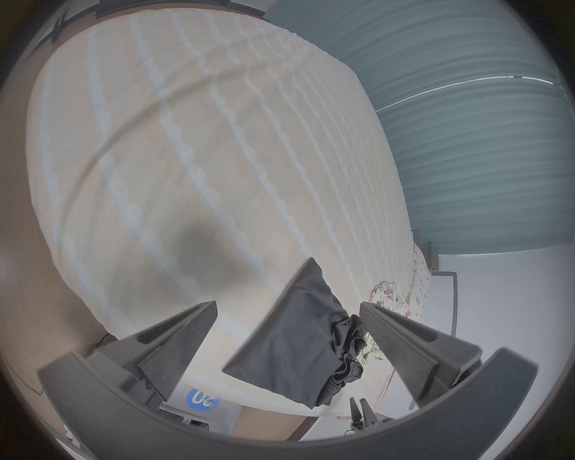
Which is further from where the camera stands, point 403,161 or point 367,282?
point 403,161

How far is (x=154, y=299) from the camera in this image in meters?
0.109

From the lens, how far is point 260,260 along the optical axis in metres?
0.189

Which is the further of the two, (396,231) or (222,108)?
(396,231)

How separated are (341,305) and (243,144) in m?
0.336

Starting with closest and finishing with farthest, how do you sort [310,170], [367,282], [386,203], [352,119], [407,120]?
[310,170], [367,282], [352,119], [386,203], [407,120]

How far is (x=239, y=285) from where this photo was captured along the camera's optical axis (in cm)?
16.7

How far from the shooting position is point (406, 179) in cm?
121.3

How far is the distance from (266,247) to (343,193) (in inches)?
9.15

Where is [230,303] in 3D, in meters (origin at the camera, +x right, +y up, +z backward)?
(-0.062, -0.082, -0.159)

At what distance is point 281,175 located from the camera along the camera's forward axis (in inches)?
8.62

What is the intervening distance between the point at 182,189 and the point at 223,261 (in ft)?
0.279

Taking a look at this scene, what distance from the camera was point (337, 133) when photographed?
13.85 inches

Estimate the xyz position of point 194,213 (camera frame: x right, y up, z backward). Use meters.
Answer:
(-0.092, 0.016, -0.142)

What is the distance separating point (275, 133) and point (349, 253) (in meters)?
0.283

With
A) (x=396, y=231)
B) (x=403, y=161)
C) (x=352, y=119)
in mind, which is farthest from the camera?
(x=403, y=161)

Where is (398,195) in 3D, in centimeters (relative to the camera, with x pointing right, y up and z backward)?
(70.3, 21.7, -83.4)

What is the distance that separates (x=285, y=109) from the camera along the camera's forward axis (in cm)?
23.4

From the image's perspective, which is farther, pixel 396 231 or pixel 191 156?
pixel 396 231

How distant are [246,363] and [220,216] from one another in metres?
0.176

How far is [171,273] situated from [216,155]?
0.436 ft

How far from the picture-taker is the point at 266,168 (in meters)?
0.203

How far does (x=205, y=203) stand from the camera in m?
0.150
